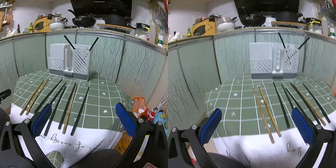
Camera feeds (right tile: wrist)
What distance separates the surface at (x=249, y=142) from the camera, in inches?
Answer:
Roughly 6.4 in.
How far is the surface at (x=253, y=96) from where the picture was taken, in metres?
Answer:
Roughly 0.310 m.
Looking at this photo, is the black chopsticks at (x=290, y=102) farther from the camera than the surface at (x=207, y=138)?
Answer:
Yes.
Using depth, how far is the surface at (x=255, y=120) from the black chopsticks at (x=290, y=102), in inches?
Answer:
Roughly 5.3 in.
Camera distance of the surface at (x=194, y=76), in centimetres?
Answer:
Roughly 58.9 cm.
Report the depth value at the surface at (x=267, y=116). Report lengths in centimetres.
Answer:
Roughly 22.9 cm.
